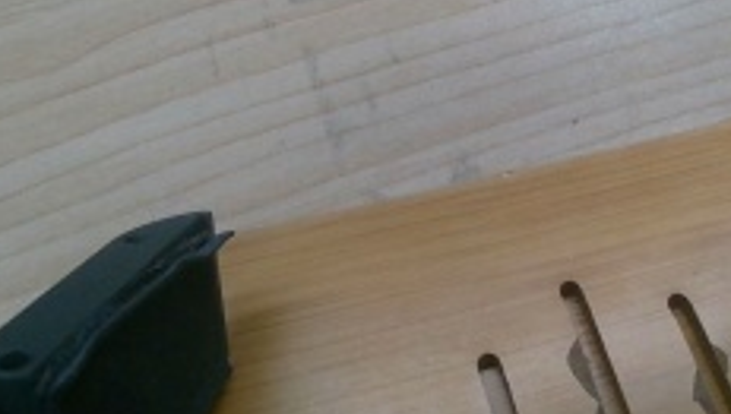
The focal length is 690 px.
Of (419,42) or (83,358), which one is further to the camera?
(419,42)

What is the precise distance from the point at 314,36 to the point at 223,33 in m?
0.020

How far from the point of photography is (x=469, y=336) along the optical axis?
0.334 ft

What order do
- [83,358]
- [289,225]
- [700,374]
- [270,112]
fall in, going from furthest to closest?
[270,112]
[289,225]
[700,374]
[83,358]

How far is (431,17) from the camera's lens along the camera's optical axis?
14.5 centimetres

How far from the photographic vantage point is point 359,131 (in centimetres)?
13.3

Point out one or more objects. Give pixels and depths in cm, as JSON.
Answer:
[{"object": "slotted wooden board", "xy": [416, 301], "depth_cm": 10.6}]

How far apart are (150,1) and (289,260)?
3.03 inches

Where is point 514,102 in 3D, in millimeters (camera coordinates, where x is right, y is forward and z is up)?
(29, 132, 20)

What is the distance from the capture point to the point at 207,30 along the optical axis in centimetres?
15.0

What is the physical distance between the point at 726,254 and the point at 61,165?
119 mm

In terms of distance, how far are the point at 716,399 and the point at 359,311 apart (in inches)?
2.12

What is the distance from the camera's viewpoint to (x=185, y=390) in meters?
0.082

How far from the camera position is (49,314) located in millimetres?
69

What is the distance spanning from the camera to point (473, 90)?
135 mm

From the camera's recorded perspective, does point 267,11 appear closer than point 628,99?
No

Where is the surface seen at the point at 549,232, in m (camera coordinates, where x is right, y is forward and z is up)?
(0.030, 0.109, -0.004)

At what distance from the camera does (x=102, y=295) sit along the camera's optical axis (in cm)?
7.1
